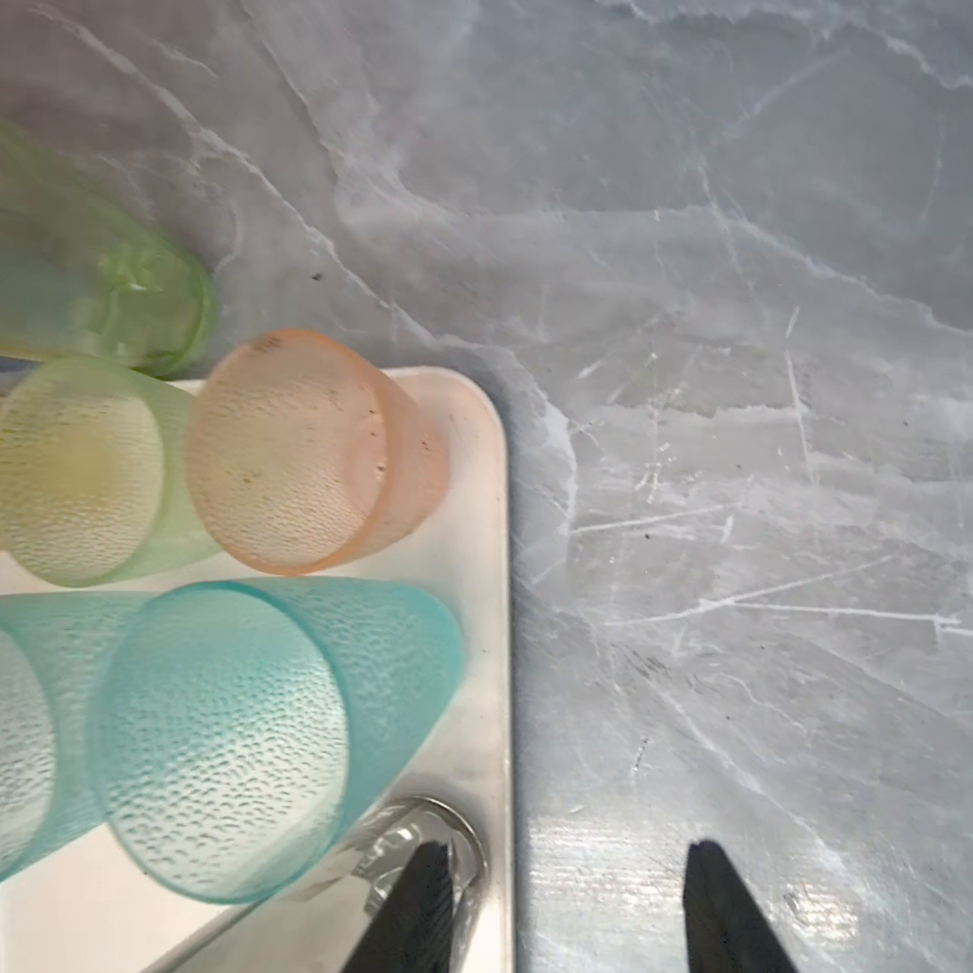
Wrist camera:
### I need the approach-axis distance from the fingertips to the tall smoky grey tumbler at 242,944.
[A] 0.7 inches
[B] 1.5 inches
B

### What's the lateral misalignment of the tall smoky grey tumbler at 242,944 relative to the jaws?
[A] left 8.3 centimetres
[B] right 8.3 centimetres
A

